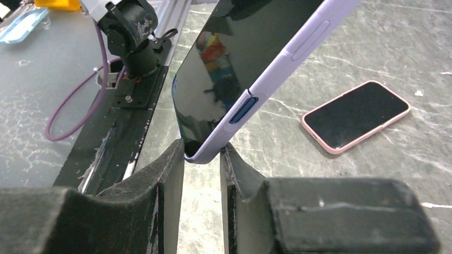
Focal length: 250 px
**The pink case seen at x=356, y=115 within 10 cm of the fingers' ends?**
No

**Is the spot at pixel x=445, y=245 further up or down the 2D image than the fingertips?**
Down

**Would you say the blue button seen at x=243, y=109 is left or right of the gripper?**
Right

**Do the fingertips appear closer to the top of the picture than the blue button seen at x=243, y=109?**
No

